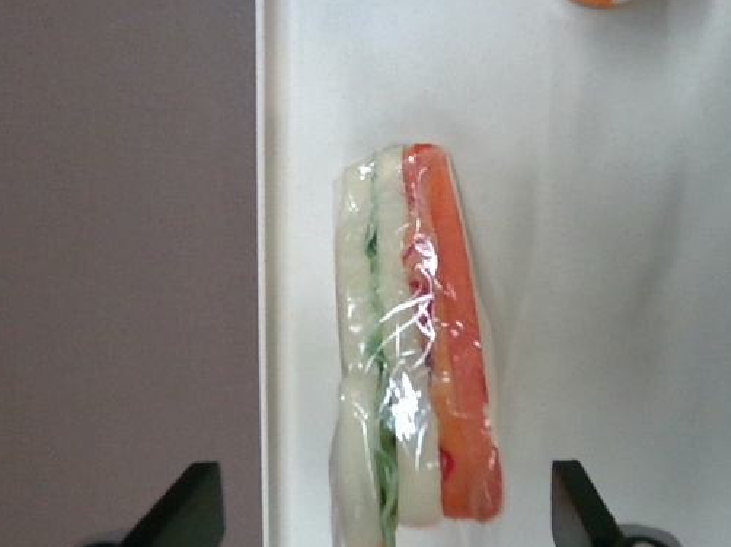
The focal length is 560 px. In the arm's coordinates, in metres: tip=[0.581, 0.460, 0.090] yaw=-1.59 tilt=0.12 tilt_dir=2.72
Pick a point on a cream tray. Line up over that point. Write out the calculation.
Cream tray: at (639, 243)
Going straight down, the gripper lands at: (397, 440)
Error right in the image ≈ 0.095 m
Error up in the image ≈ 0.043 m
Image right, in the arm's axes = (cos(yaw), sin(yaw)) = (cos(-1.59), sin(-1.59)) = (-0.019, -1.000)
Image up, in the arm's axes = (-sin(yaw), cos(yaw)) = (1.000, -0.019)
Move = error right × image right + error up × image up = 0.095 × (-0.019, -1.000) + 0.043 × (1.000, -0.019) = (0.041, -0.096) m
Goal = tip + move = (0.581, 0.460) + (0.041, -0.096) = (0.622, 0.364) m
Distance to move = √(0.041² + (-0.096)²) = 0.104 m
Lined up before the move (within 0.02 m)? 0.104 ≥ 0.02, so no
